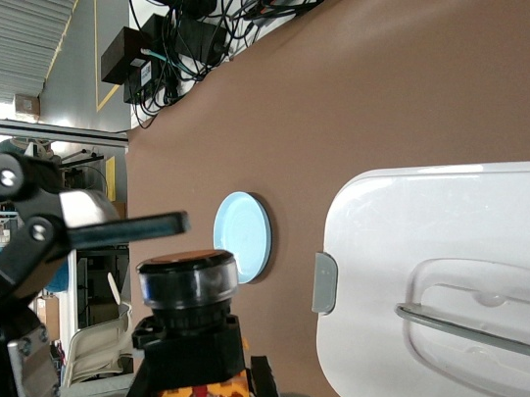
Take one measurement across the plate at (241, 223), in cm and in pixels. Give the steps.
Actual size ≈ 17.8 cm
Edges: (242, 192), (242, 282)
Apparent size = 282 - 192 = 90 px
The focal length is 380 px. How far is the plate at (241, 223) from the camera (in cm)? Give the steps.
Depth = focal length × actual size / apparent size = 380 × 17.8 / 90 = 75.2 cm
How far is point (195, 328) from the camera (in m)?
0.123
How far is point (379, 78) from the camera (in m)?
0.512
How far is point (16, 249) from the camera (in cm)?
13.4
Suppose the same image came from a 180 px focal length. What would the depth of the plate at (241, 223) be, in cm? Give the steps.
Depth = focal length × actual size / apparent size = 180 × 17.8 / 90 = 35.6 cm
